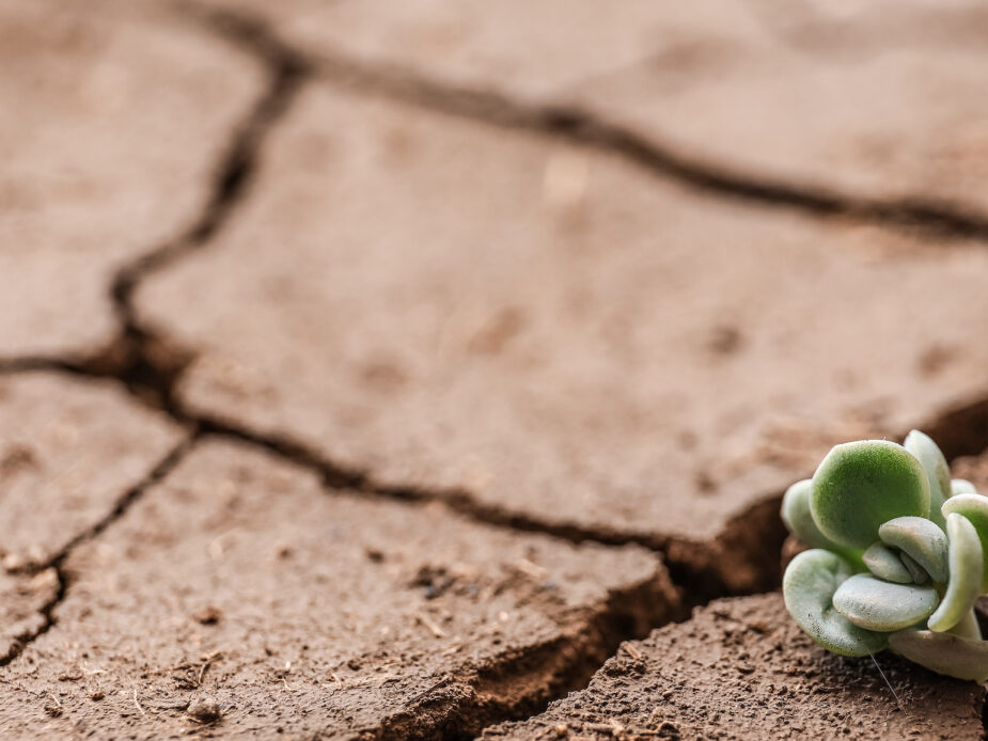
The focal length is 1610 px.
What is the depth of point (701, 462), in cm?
23.2
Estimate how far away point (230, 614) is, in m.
0.202
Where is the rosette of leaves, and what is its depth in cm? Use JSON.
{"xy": [898, 556], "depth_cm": 17.9}
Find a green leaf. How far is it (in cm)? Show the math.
Location: (866, 490)
Opposite edges: (813, 517), (921, 466)
Size in the image = sqrt((921 - 813)^2 + (517 - 466)^2) = 119 px
Physical size ≈ 1.3 cm
Depth = focal length * physical size / size in the image = 1610 * 1.3 / 119 = 17.6 cm
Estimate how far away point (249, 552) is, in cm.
21.5
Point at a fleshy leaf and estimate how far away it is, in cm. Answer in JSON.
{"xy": [952, 653], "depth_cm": 17.6}
